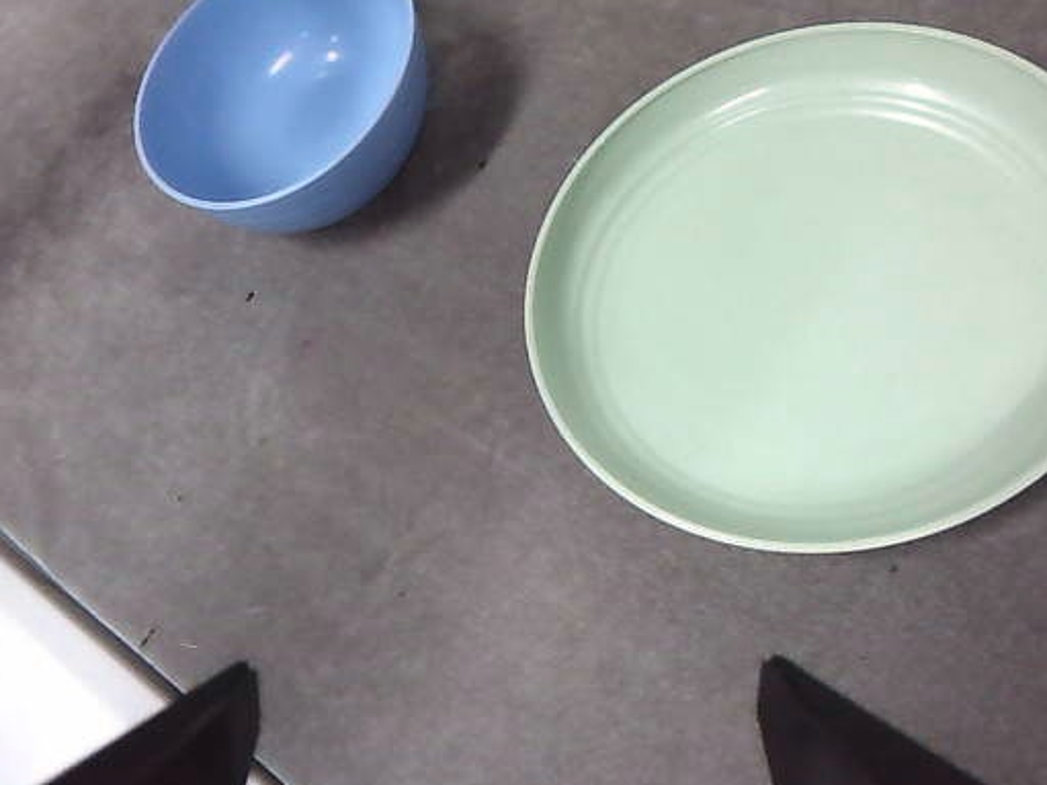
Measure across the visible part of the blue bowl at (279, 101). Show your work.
Physical size ≈ 13.2 cm
Edge pixels: (136, 105), (423, 105)
Size in pixels = 423 - 136 = 287 px
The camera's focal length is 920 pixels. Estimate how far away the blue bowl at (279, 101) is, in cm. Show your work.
Depth = focal length × physical size / size in pixels = 920 × 13.2 / 287 = 42.3 cm
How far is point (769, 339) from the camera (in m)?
0.335
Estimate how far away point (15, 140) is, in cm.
52.4
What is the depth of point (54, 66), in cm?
53.5
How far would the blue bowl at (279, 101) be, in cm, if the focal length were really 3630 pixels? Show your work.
Depth = focal length × physical size / size in pixels = 3630 × 13.2 / 287 = 167.0 cm
